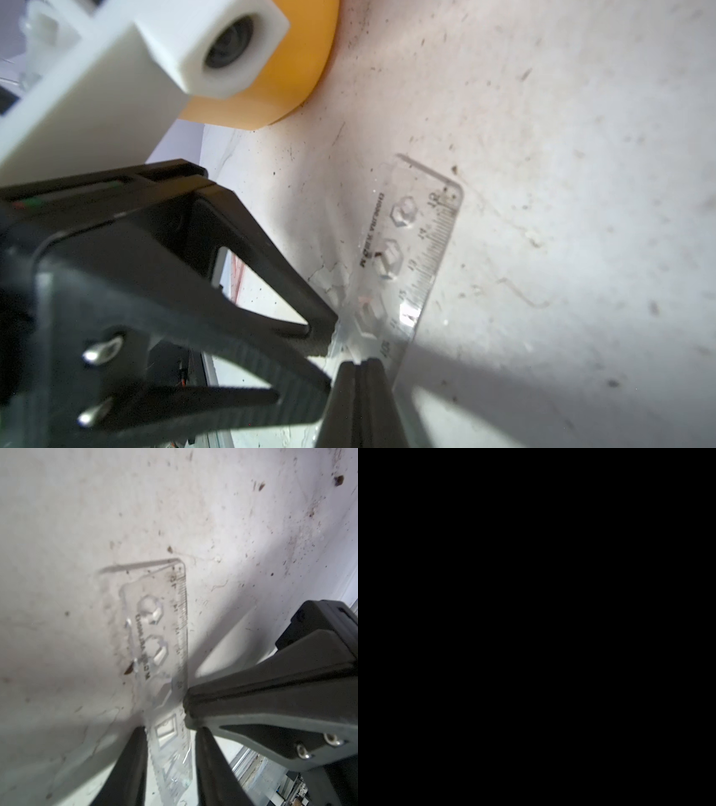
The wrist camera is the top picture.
Which is nearer to us in this shot, the ruler seen at (415,255) or the yellow storage box seen at (296,54)? Return JSON.
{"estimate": "ruler"}
Report the depth value at the spot at pixel (538,323). I need it in inches. Return JSON.
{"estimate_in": 2.5}
Quick one: depth of the spot at pixel (348,441)? I need it in inches. Return JSON.
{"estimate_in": 2.6}
Along the viewing direction, how far away is the spot at pixel (227,18)? I need it in inches. Return JSON.
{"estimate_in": 2.6}
